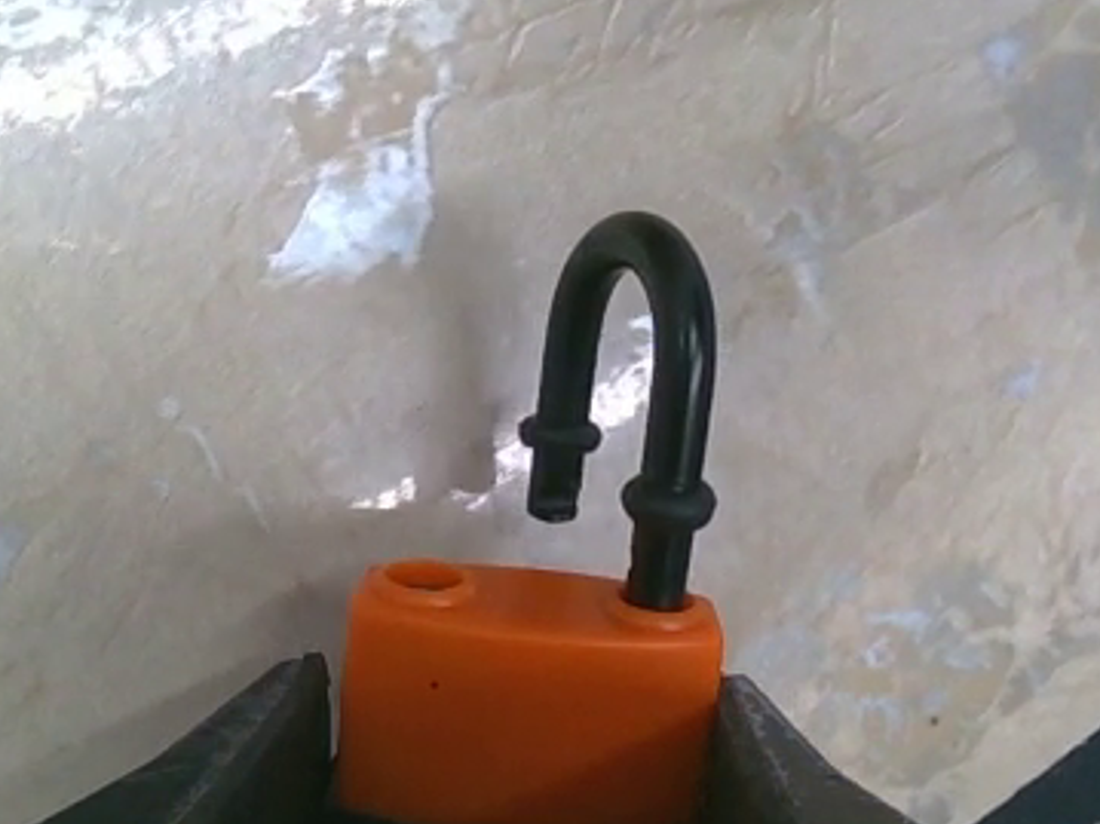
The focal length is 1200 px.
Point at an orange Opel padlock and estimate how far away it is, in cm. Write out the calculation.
Position in the image: (531, 709)
Endpoints: (370, 572), (706, 601)
Size in the image = √((706 - 370)² + (601 - 572)²) = 337 px
Actual size ≈ 3.7 cm
Distance = focal length · actual size / size in the image = 1200 · 3.7 / 337 = 13.2 cm
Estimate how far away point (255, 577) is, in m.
0.156
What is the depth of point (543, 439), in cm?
14.6
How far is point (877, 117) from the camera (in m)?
0.187
